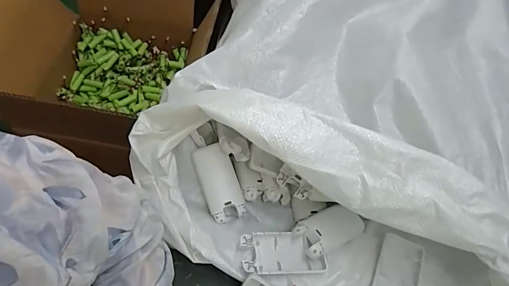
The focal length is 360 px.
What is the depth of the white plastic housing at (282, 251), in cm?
40.1
